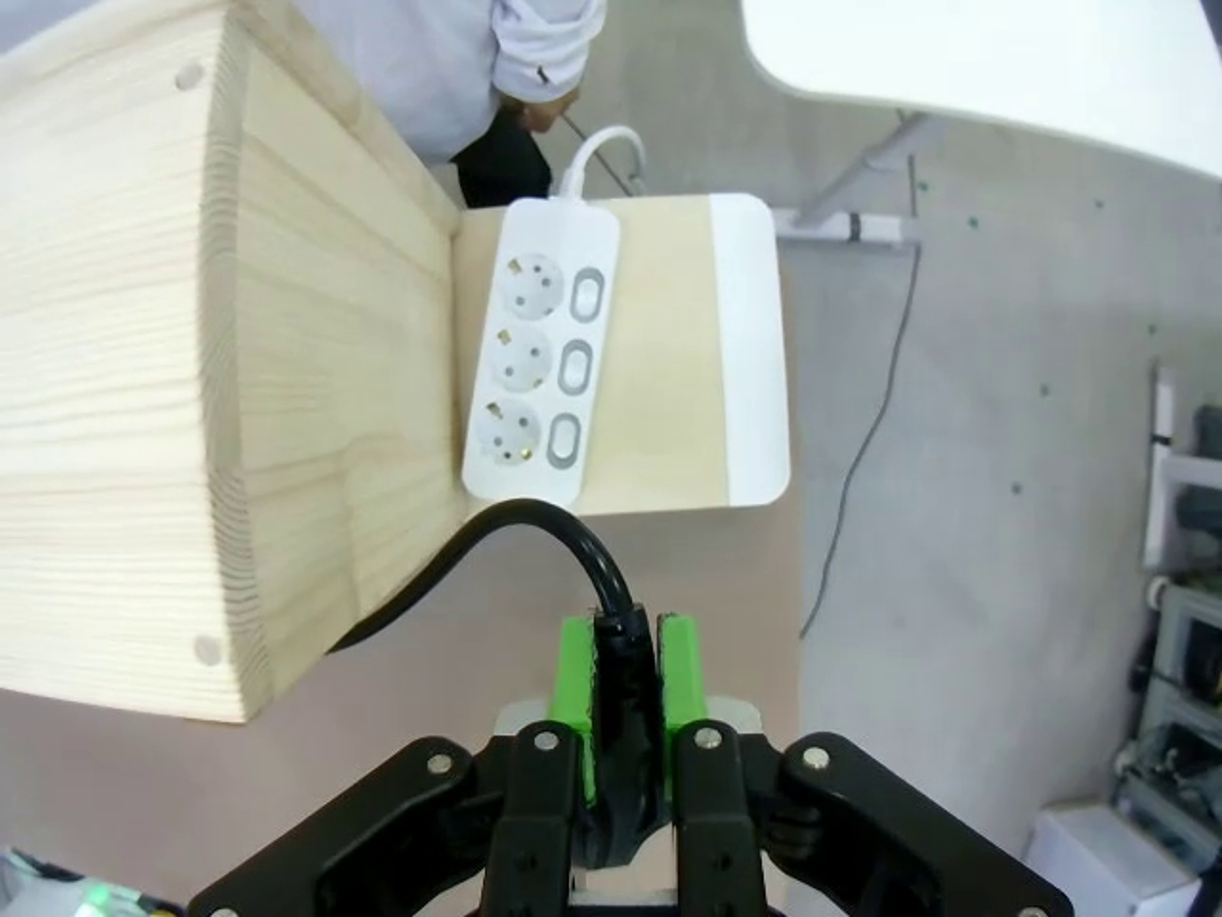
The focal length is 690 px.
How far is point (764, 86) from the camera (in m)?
1.317
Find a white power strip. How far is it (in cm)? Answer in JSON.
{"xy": [558, 253], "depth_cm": 38.0}
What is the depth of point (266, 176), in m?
0.163
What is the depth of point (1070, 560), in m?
1.429
